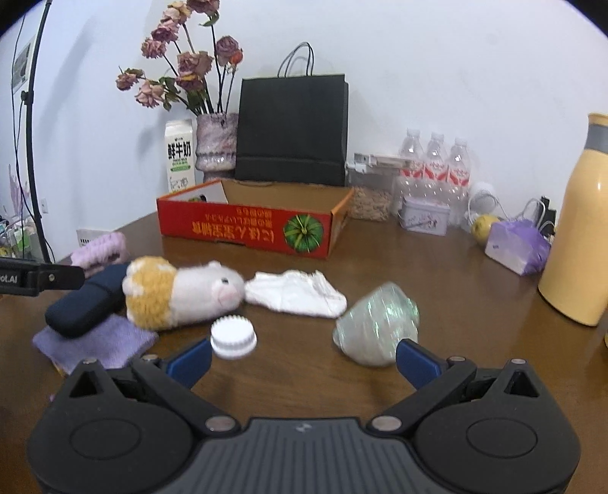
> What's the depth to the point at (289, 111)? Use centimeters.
54.9 centimeters
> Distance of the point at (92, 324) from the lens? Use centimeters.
22.0 centimeters
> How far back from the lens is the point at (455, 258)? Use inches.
17.5 inches
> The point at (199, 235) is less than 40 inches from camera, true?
yep
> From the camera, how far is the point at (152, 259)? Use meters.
0.257 meters
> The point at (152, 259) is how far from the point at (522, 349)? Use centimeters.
40.7 centimeters
